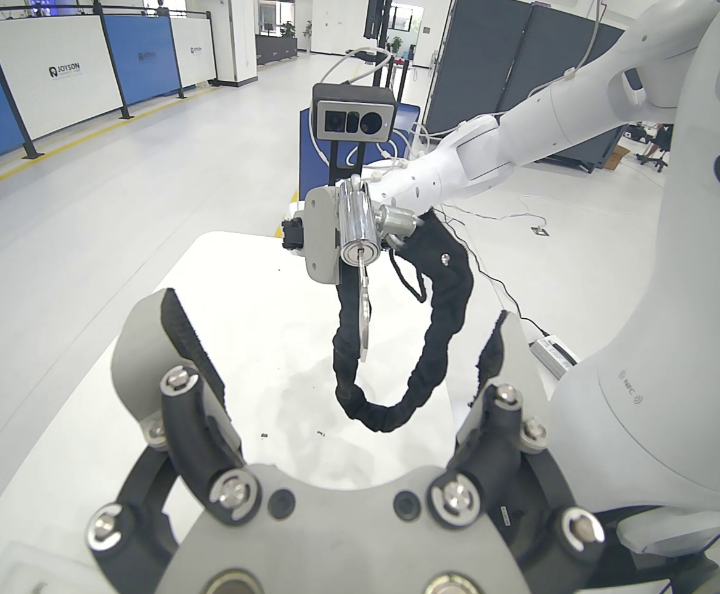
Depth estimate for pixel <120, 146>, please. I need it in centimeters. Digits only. 274.8
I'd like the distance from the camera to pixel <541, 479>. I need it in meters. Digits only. 0.074
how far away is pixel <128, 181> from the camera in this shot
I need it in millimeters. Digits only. 2227
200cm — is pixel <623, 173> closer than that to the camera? nope
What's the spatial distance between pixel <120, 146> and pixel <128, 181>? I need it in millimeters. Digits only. 959
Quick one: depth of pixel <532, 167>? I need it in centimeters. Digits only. 365.0
